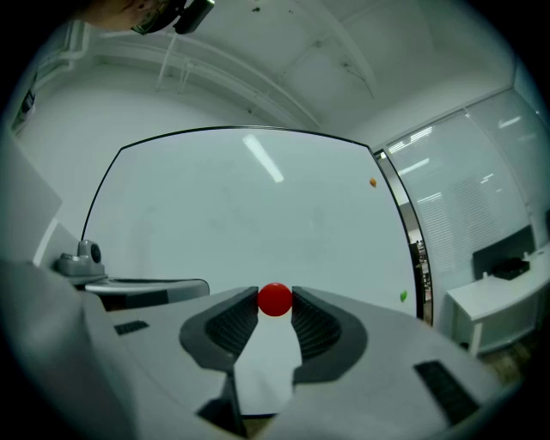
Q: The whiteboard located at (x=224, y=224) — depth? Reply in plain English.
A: The camera is separated from the whiteboard located at (x=224, y=224) by 284 mm.
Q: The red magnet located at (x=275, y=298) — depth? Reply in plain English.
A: The camera is separated from the red magnet located at (x=275, y=298) by 87 mm.
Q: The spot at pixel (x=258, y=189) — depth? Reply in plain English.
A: The camera is separated from the spot at pixel (x=258, y=189) by 329 mm.
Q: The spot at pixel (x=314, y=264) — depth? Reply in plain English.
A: The camera is separated from the spot at pixel (x=314, y=264) by 279 mm.
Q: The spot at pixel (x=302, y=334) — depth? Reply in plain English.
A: The camera is separated from the spot at pixel (x=302, y=334) by 69 mm.
